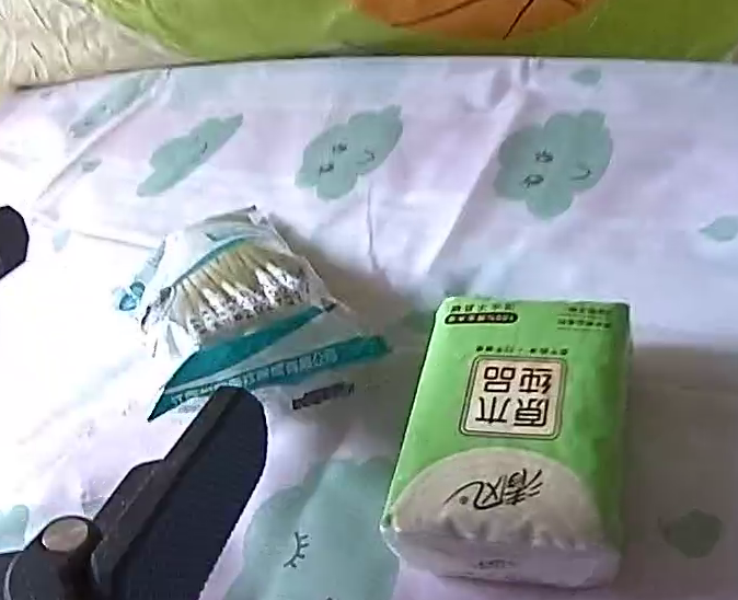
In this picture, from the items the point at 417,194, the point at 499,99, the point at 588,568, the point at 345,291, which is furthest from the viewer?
the point at 499,99

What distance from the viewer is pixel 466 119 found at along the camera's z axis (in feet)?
0.931

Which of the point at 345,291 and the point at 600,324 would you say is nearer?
the point at 600,324

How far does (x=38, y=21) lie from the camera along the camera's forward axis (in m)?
0.410

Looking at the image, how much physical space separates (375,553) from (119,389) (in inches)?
4.52

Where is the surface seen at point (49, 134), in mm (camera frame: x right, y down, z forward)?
(-223, -103, 414)

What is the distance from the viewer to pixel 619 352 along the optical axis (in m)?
0.152

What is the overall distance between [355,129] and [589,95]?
4.26 inches

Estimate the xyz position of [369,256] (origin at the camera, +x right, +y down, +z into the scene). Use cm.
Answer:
(0.0, -1.5, 23.9)

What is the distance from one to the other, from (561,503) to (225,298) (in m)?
0.104

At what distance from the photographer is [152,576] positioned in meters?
0.081

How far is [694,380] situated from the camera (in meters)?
0.163

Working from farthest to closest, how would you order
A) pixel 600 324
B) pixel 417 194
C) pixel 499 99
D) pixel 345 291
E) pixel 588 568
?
pixel 499 99, pixel 417 194, pixel 345 291, pixel 600 324, pixel 588 568

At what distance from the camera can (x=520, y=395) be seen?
0.484 feet

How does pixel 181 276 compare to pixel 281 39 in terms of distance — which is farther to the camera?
pixel 281 39

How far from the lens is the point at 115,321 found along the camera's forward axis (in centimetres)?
25.2

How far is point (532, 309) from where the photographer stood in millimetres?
164

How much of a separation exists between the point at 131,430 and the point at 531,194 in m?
0.163

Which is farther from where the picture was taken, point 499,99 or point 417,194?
point 499,99

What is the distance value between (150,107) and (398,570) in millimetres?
328

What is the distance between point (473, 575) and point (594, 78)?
0.736 ft

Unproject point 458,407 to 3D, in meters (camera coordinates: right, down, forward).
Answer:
(0.020, 0.025, 0.150)

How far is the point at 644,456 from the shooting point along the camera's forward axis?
15.4 cm
